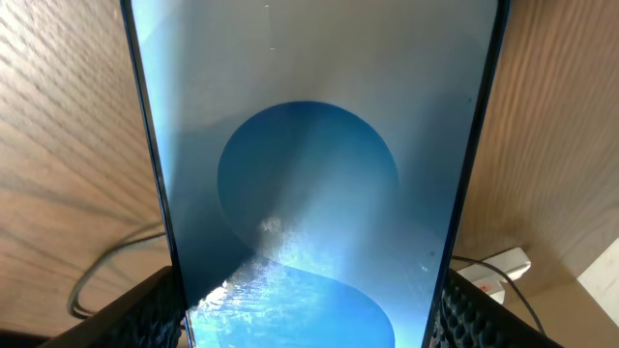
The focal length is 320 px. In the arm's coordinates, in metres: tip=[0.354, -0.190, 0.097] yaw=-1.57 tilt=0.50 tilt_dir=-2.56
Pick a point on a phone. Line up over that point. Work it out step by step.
Phone: pixel (314, 97)
Where the gripper would land: (308, 285)
Offset right in the image ≈ 0.007 m
Offset up in the image ≈ 0.053 m
Image right, in the arm's axes = (cos(yaw), sin(yaw)) = (cos(-1.57), sin(-1.57)) = (0.001, -1.000)
Image up, in the arm's axes = (-sin(yaw), cos(yaw)) = (1.000, 0.001)
Move = offset right · image right + offset up · image up = 0.007 · (0.001, -1.000) + 0.053 · (1.000, 0.001) = (0.053, -0.007) m
Target = tip + move = (0.354, -0.190) + (0.053, -0.007) = (0.407, -0.197) m
Length of the move = √(0.053² + (-0.007)²) = 0.053 m
Lined up already (within 0.02 m)? 0.053 ≥ 0.02, so no
